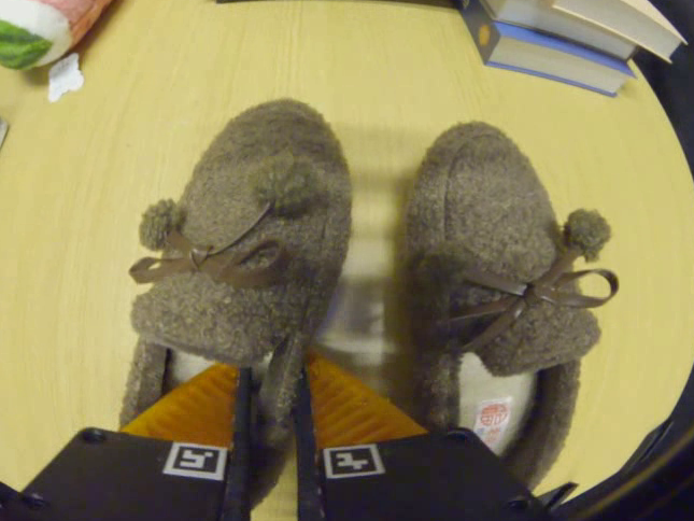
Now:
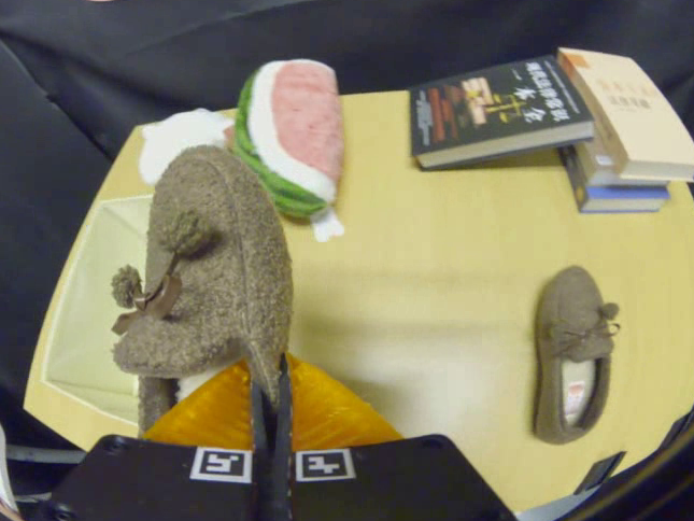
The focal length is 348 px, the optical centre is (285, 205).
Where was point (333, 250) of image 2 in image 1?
[63, 111]
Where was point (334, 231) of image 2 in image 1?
[70, 86]
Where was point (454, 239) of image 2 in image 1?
[235, 83]
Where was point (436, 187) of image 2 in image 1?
[238, 22]
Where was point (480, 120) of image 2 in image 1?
out of view
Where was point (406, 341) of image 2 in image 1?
[114, 262]
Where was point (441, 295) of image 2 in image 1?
[189, 175]
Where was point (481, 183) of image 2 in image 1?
[305, 14]
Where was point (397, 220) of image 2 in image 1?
[153, 65]
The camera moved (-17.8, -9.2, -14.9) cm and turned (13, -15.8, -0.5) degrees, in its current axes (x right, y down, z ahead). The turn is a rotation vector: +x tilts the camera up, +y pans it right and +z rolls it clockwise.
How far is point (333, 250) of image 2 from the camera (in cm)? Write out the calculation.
Match in image 1: (63, 111)
Lens distortion: too large to triangulate
Depth by eye ~ 44.3 cm
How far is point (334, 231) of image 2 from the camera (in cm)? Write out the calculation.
Match in image 1: (70, 86)
Lens distortion: too large to triangulate
Depth by eye ~ 45.8 cm
